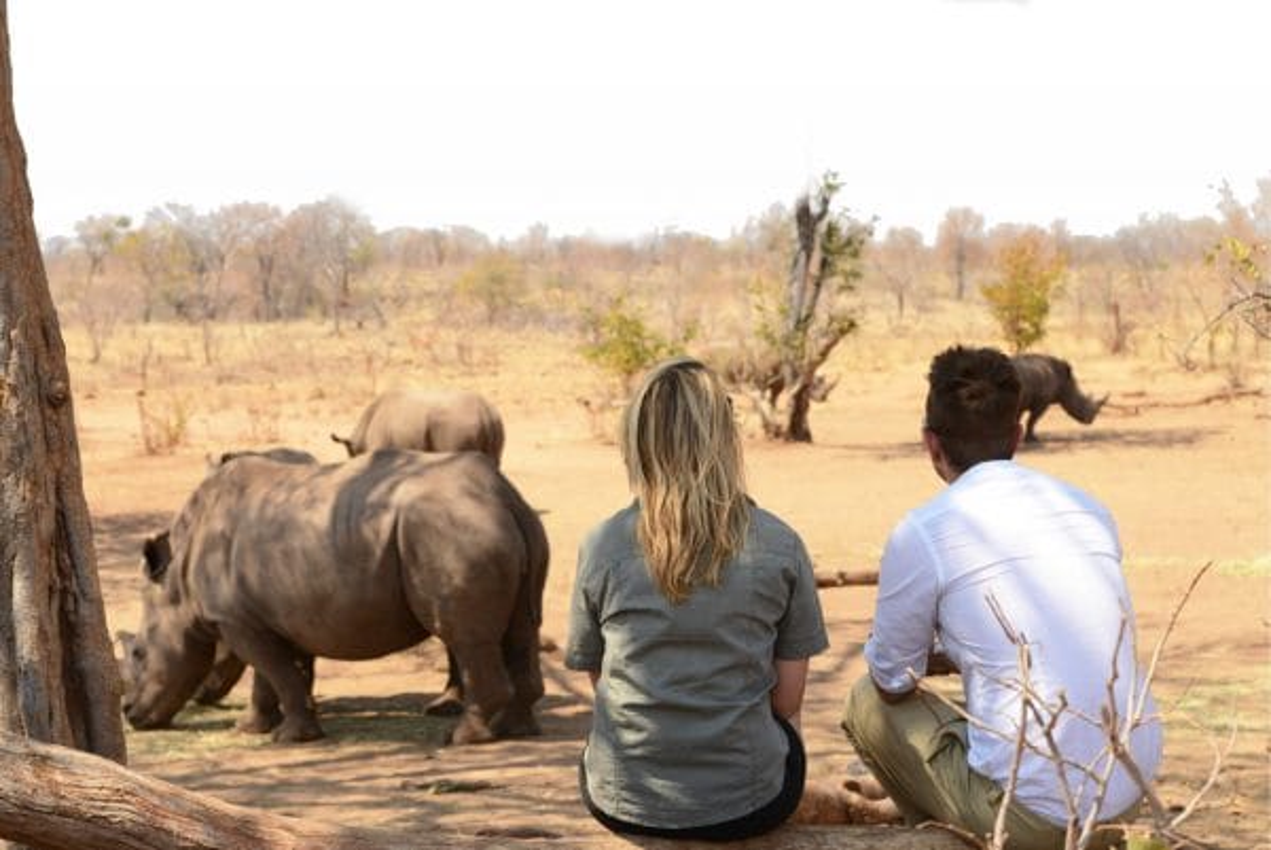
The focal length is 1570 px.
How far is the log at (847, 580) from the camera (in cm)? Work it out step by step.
Endpoints: (815, 580), (878, 577)
Actual span ≈ 33.8 cm
Span in the image = √((878 − 815)² + (580 − 577)²) = 63 px
Distance from the camera = focal length × actual span / span in the image = 1570 × 33.8 / 63 = 842.3 cm
